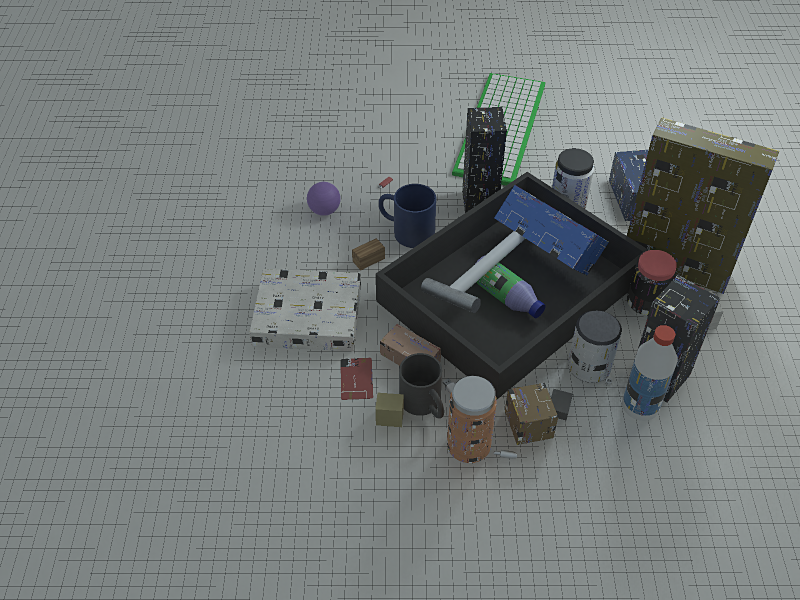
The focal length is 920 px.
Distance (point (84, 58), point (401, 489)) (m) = 1.38
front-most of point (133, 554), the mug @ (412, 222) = point (133, 554)
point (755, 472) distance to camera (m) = 1.45
